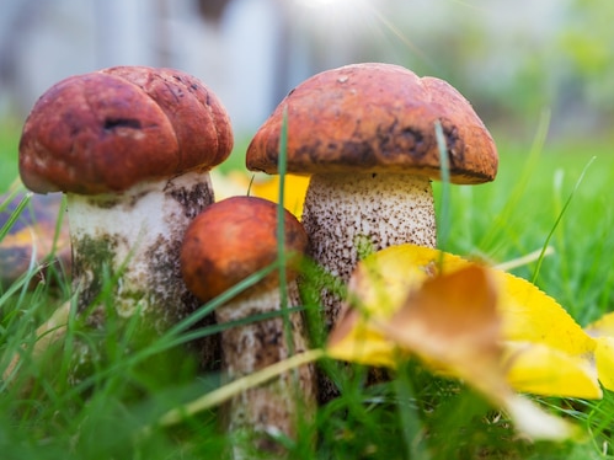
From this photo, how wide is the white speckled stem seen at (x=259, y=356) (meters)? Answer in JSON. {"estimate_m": 0.029}
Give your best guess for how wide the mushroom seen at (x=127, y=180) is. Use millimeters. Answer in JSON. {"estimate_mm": 70}
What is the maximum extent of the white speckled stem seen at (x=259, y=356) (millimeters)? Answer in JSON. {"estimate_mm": 51}
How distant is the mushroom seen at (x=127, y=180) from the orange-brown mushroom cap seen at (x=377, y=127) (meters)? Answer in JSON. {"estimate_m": 0.087}
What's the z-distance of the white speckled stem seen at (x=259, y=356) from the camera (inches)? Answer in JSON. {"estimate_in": 10.7}
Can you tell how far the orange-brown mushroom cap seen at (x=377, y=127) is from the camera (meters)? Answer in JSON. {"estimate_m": 0.280}
